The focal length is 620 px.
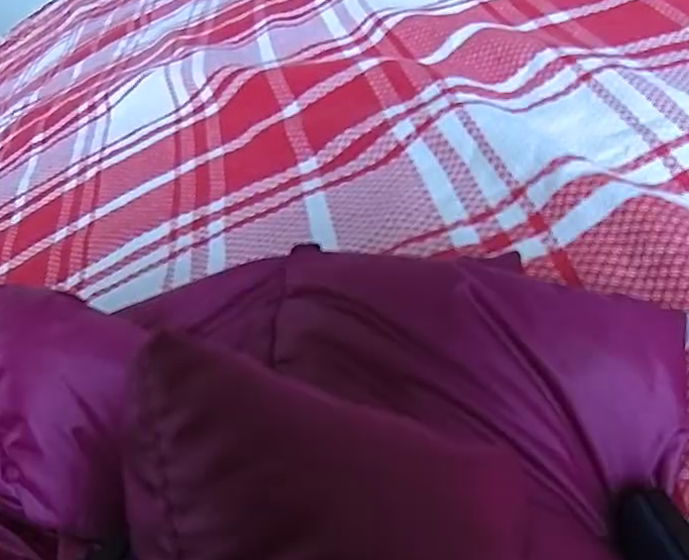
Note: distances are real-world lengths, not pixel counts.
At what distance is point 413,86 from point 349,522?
0.20 meters

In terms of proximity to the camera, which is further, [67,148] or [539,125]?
[67,148]

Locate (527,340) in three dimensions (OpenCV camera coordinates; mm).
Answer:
(32, 11, 107)

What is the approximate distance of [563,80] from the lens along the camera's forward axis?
0.20m

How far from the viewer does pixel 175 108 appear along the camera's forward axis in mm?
324

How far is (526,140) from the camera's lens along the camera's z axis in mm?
187

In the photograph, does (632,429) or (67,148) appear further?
(67,148)

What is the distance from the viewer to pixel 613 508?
0.10 metres

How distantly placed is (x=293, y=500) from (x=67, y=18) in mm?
895

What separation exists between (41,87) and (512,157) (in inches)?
19.06

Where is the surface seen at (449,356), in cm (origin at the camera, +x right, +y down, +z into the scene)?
(1.8, 1.3, 10.8)

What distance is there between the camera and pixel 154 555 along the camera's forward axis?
76mm

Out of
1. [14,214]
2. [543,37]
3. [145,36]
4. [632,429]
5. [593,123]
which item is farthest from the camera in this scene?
[145,36]

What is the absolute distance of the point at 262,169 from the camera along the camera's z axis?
0.25 m

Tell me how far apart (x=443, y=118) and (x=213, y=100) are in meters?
0.14

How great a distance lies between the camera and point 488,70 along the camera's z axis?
0.742 ft

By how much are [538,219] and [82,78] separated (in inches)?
16.72

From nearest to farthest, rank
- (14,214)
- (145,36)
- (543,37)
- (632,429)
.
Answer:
1. (632,429)
2. (543,37)
3. (14,214)
4. (145,36)

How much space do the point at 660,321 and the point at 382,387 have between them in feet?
0.18

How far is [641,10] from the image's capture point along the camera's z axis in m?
0.22

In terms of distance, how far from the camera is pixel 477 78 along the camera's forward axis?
22.4 centimetres

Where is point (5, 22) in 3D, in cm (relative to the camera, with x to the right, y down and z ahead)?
(-116.1, -89.2, 174.9)

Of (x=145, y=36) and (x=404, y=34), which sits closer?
(x=404, y=34)
